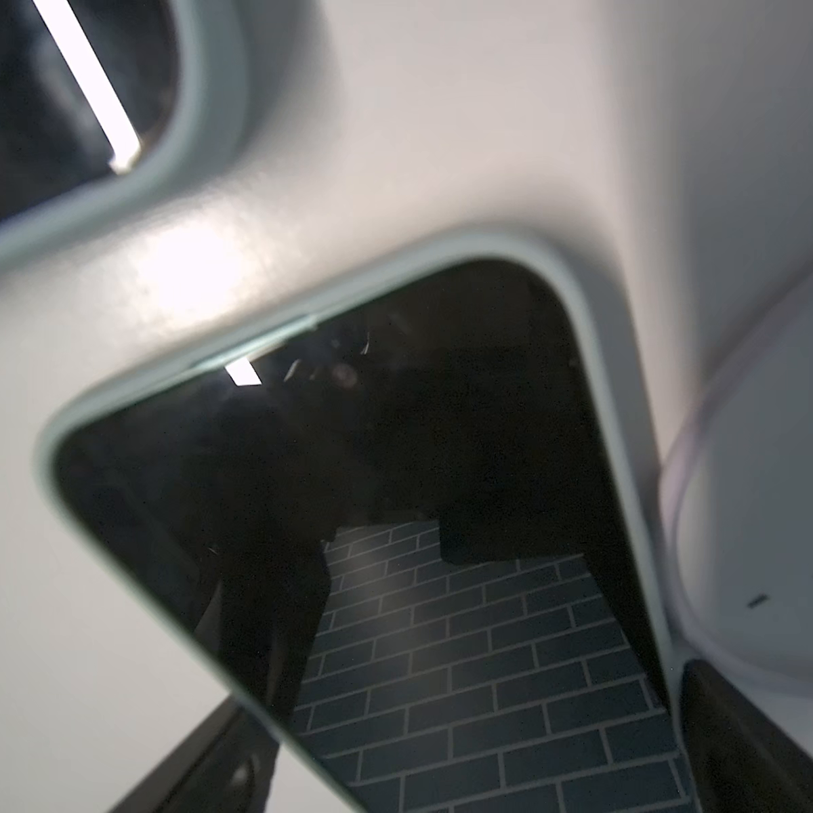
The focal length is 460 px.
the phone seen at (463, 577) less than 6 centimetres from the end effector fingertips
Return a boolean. True
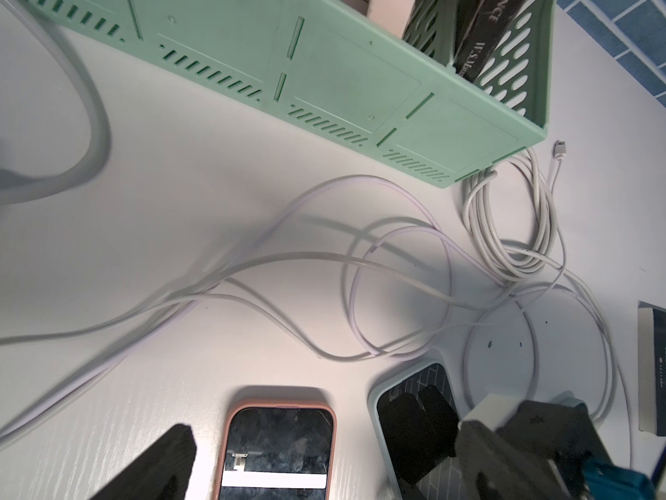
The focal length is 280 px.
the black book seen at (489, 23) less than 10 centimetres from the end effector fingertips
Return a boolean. False
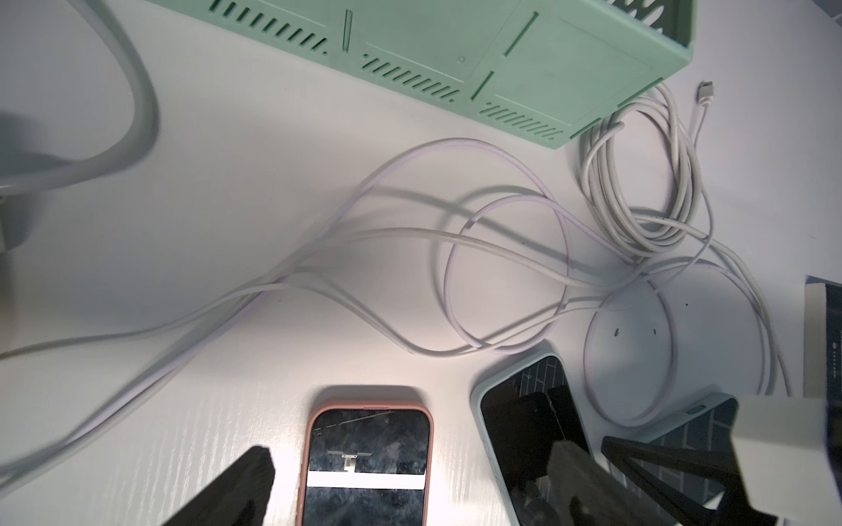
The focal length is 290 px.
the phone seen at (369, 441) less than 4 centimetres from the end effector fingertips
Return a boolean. False
